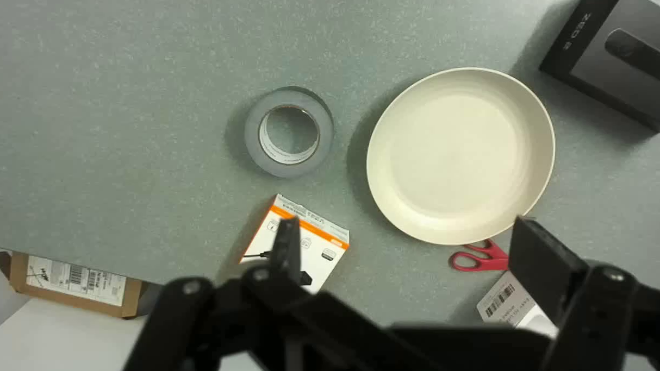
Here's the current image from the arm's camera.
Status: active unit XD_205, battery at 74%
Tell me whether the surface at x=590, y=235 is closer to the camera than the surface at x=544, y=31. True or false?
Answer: false
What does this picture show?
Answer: It shows a grey speckled table from above with a roll of tape, a cream-coloured dish, red-handled scissors and several boxes, with black gripper parts along the bottom edge.
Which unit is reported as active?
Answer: The active unit is XD_205.
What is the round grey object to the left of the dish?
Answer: A roll of tape
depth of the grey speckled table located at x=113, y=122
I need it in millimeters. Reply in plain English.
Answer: Maybe 572 mm.
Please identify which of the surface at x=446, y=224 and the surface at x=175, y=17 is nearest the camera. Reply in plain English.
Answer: The closer one is the surface at x=175, y=17.
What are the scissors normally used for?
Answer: Cutting things such as paper
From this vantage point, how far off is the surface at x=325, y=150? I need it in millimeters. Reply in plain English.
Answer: That's 527 mm.
